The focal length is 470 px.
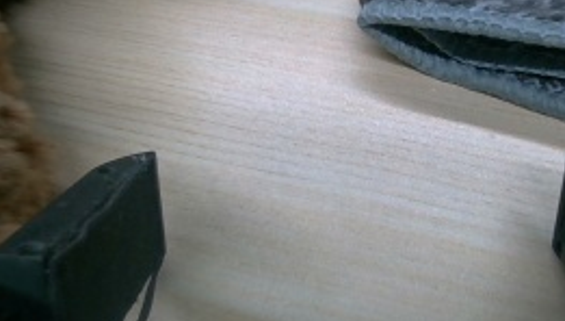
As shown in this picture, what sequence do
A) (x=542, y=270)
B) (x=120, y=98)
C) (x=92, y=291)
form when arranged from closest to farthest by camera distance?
(x=92, y=291)
(x=542, y=270)
(x=120, y=98)

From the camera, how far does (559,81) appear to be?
107mm

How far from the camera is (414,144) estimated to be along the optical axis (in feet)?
0.369

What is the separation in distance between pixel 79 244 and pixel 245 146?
2.32 inches

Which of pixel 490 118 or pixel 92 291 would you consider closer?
pixel 92 291

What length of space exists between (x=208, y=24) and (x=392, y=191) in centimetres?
7.0

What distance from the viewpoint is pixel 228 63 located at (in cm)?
12.8

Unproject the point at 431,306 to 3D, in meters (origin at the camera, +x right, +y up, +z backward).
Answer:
(0.031, -0.031, -0.098)

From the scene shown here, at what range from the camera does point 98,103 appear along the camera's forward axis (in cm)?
12.8

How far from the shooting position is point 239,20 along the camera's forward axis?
13.3 centimetres

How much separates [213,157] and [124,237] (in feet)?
0.148

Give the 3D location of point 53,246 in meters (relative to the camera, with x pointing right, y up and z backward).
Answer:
(-0.028, -0.010, -0.060)

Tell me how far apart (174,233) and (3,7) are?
0.304ft

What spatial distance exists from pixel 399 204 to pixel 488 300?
2.7cm

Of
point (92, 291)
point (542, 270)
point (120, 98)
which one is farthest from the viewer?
point (120, 98)

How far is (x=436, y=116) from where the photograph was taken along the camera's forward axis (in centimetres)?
11.5

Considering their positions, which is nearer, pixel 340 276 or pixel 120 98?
pixel 340 276

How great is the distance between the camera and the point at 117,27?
5.41 inches

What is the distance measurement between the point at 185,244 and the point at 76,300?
46 millimetres

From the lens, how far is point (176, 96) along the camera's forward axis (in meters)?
0.126

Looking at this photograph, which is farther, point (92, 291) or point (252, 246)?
point (252, 246)

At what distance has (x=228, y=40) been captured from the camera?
5.17 inches

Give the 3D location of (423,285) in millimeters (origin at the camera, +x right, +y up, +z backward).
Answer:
(30, -27, -100)
